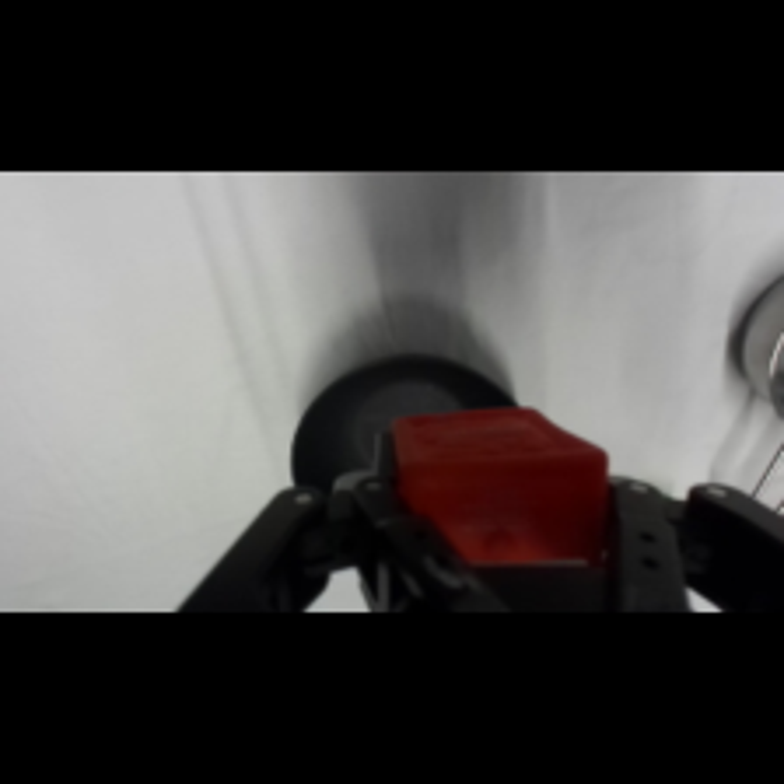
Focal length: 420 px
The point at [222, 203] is 0.0 cm above the table.
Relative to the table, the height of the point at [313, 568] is 24.1 cm.
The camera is 32.1 cm above the table.
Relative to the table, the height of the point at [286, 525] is 24.2 cm.
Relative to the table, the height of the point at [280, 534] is 24.6 cm.
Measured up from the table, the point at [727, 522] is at 23.4 cm.
